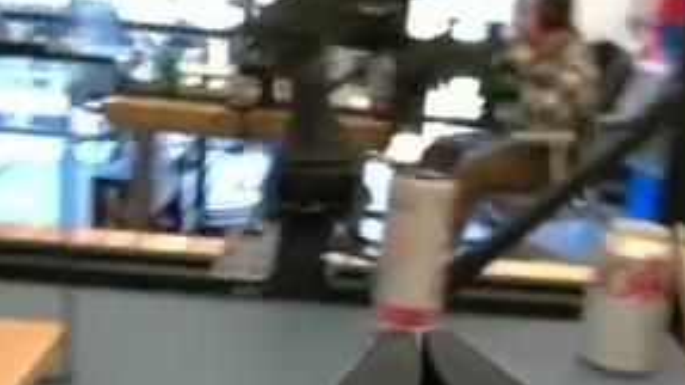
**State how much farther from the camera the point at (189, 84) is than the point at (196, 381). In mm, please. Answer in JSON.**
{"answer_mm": 1473}

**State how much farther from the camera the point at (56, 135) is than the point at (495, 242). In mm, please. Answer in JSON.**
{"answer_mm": 2885}

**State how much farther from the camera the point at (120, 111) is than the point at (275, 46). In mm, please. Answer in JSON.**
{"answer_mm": 1351}

